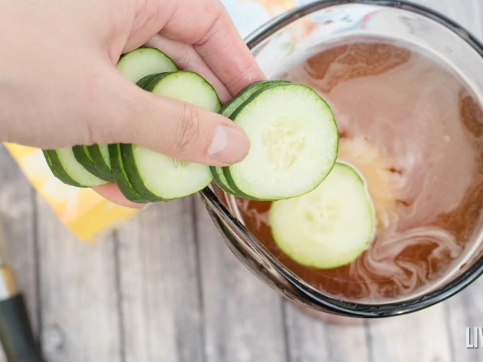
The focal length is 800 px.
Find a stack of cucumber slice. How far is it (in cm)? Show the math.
Pixel: (257, 110)
Edge pixels: (43, 151), (337, 135)
Size in pixels = sqrt((337 - 43)^2 + (151 - 135)^2) = 294 px
True size ≈ 11.4 cm
Depth = focal length * true size / size in pixels = 800 * 11.4 / 294 = 31.0 cm
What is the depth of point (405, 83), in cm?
33.7
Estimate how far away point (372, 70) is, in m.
0.338
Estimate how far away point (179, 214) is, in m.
0.426
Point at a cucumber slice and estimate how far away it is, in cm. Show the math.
Pixel: (161, 166)
Edge pixels: (153, 201), (190, 72)
Size in pixels = sqrt((190 - 153)^2 + (201 - 72)^2) = 134 px
True size ≈ 5.1 cm
Depth = focal length * true size / size in pixels = 800 * 5.1 / 134 = 30.4 cm
